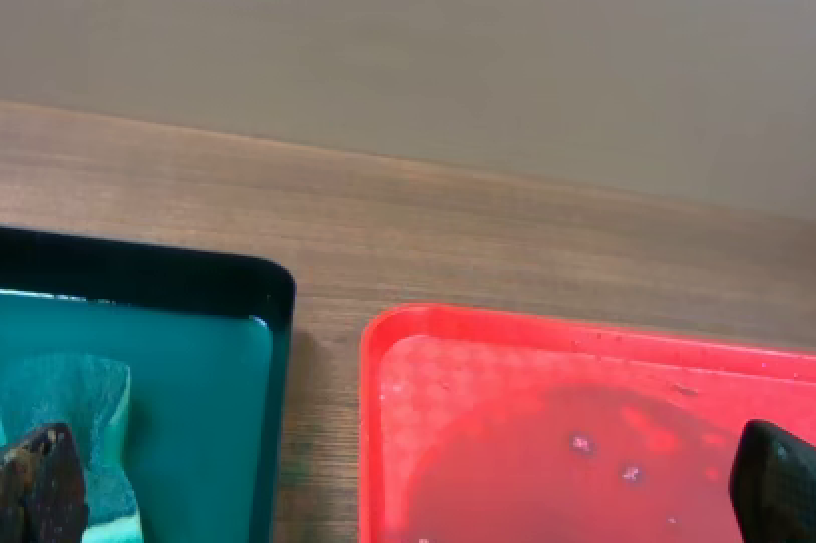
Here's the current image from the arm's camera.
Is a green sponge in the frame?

Yes.

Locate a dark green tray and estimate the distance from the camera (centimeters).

(111, 247), 34.3 centimetres

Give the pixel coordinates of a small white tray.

No small white tray in view, so I can't say.

